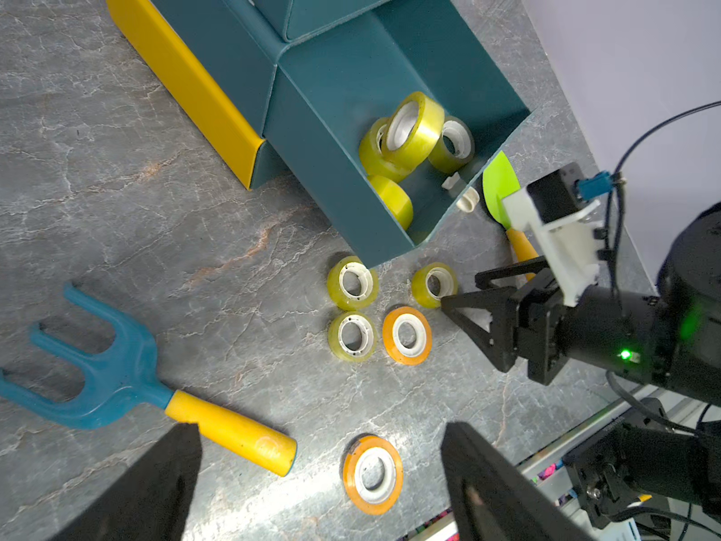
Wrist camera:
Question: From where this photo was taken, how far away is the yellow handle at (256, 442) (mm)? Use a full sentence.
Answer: Measured from the camera, the yellow handle at (256, 442) is 225 mm away.

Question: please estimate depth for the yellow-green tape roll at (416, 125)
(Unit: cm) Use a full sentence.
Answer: Along the camera's viewing axis, the yellow-green tape roll at (416, 125) is 21.0 cm out.

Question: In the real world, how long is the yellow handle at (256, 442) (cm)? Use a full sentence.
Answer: The true length of the yellow handle at (256, 442), not its pixel size, is 9.9 cm.

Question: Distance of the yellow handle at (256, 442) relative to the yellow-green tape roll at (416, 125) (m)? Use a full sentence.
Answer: A string stretched from the yellow-green tape roll at (416, 125) to the yellow handle at (256, 442) would measure 0.242 m.

